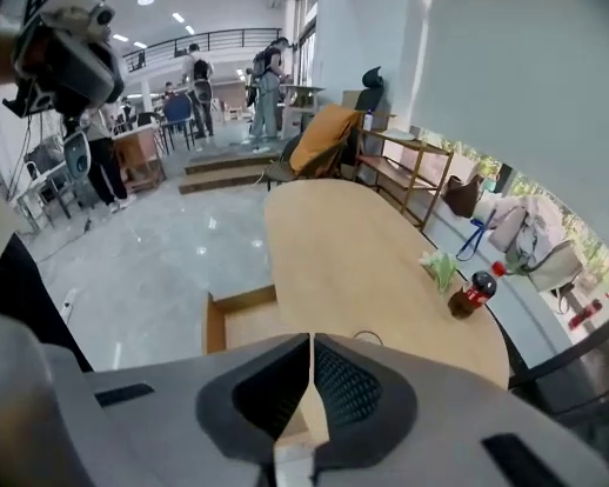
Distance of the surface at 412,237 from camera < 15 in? no
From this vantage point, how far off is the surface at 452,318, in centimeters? 31.7 cm
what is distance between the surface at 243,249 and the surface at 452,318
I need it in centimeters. 108.2 cm
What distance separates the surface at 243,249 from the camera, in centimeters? 110.5 cm
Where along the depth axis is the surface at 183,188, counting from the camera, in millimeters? 1651 mm
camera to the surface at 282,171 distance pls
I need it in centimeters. 108.9 cm
